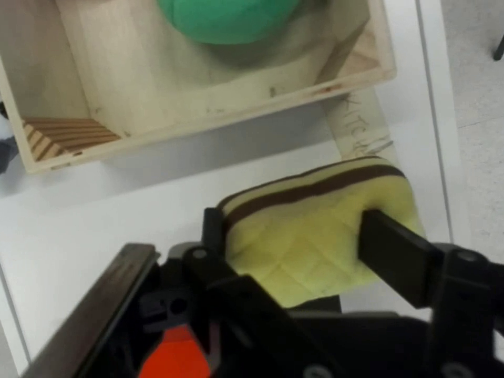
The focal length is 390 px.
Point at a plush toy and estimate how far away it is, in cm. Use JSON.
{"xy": [214, 21], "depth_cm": 14.0}
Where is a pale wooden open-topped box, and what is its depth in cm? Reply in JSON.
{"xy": [113, 87], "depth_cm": 19.6}
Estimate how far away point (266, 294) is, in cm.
9.6
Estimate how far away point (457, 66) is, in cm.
89.5
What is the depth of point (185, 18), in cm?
14.1
